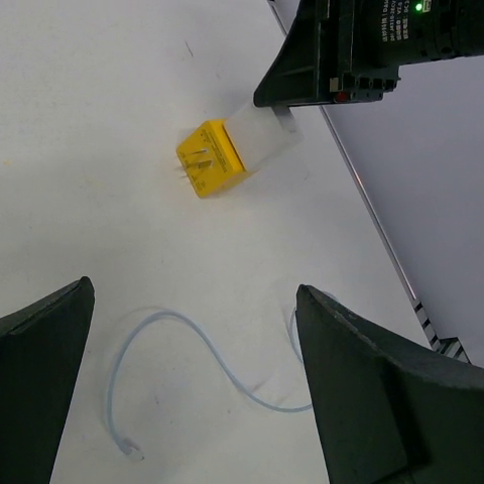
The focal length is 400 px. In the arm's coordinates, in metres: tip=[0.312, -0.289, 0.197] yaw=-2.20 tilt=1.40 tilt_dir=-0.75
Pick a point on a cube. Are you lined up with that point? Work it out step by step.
Cube: pixel (211, 157)
Where the gripper would land if it went straight down: (50, 362)
Offset right in the image ≈ 0.101 m
Offset up in the image ≈ 0.203 m
Image right, in the arm's axes = (cos(yaw), sin(yaw)) = (cos(-2.20), sin(-2.20)) = (-0.589, -0.808)
Image up, in the arm's axes = (-sin(yaw), cos(yaw)) = (0.808, -0.589)
Move = offset right × image right + offset up × image up = 0.101 × (-0.589, -0.808) + 0.203 × (0.808, -0.589) = (0.105, -0.201) m
New position = tip + move = (0.312, -0.289) + (0.105, -0.201) = (0.417, -0.490) m
Distance to move = √(0.105² + (-0.201)²) = 0.227 m
Lined up (within 0.02 m)? 0.227 ≥ 0.02, so no
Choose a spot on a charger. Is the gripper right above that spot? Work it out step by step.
Charger: pixel (266, 136)
Where the gripper would land if it went straight down: (50, 362)
Offset right in the image ≈ 0.121 m
Offset up in the image ≈ 0.199 m
Image right, in the arm's axes = (cos(yaw), sin(yaw)) = (cos(-2.20), sin(-2.20)) = (-0.589, -0.808)
Image up, in the arm's axes = (-sin(yaw), cos(yaw)) = (0.808, -0.589)
Move = offset right × image right + offset up × image up = 0.121 × (-0.589, -0.808) + 0.199 × (0.808, -0.589) = (0.090, -0.215) m
New position = tip + move = (0.312, -0.289) + (0.090, -0.215) = (0.402, -0.504) m
Distance to move = √(0.090² + (-0.215)²) = 0.233 m
Lined up (within 0.02 m)? 0.233 ≥ 0.02, so no
